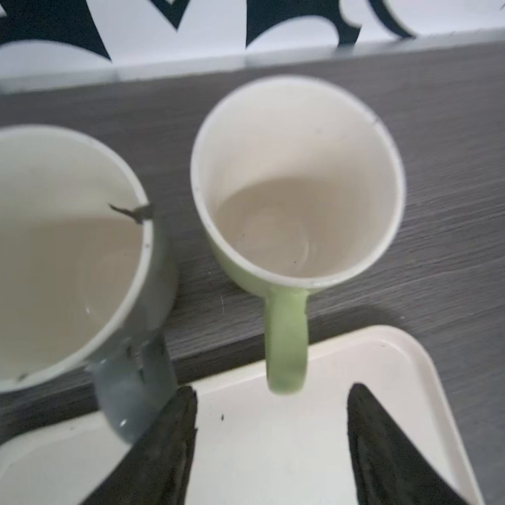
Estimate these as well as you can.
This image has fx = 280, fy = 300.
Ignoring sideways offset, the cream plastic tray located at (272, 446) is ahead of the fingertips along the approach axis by 3.7 cm.
